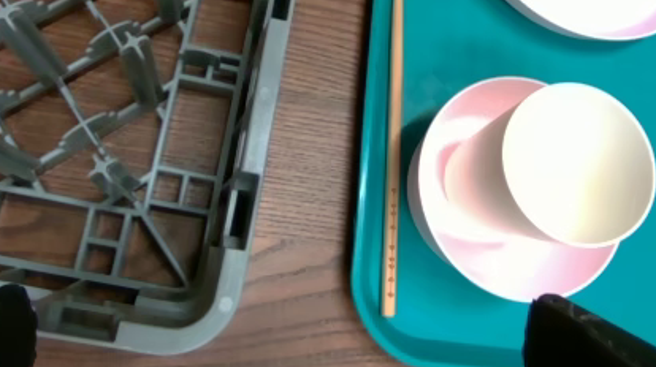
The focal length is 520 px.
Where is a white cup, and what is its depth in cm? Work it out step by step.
Position in the image: (550, 179)
Opposite edges: (544, 240), (560, 84)
Apparent size = sqrt((560 - 544)^2 + (240 - 84)^2) = 157 px
Real size: about 7.3 cm
Depth = focal length * real size / apparent size = 520 * 7.3 / 157 = 24.2 cm
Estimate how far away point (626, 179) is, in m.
0.23
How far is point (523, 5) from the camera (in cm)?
33.7
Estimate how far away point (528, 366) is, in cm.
9.6
